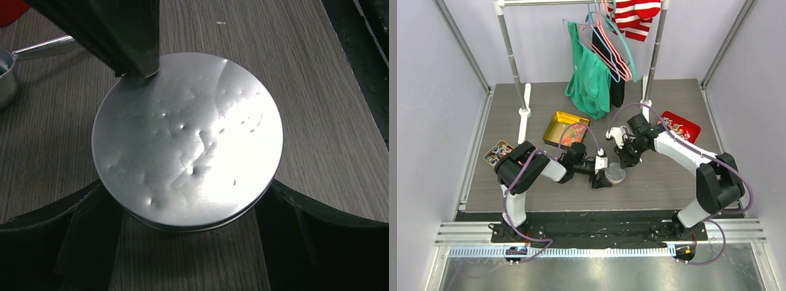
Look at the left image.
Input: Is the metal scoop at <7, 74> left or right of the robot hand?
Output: left
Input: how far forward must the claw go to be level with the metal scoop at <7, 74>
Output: 60 millimetres
